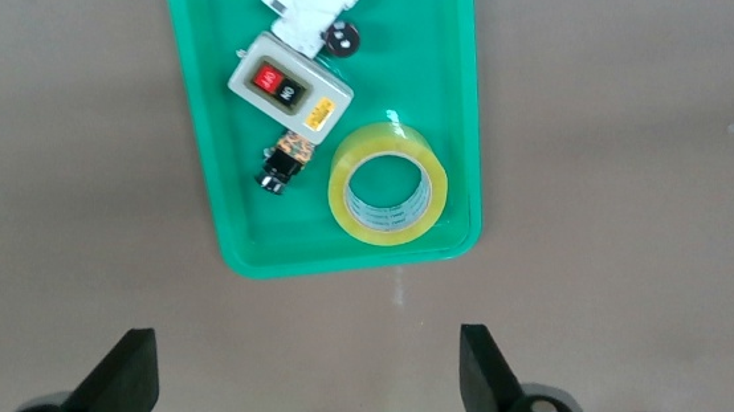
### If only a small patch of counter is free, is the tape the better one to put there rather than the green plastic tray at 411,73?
yes

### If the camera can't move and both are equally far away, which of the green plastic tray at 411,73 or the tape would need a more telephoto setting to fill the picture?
the tape

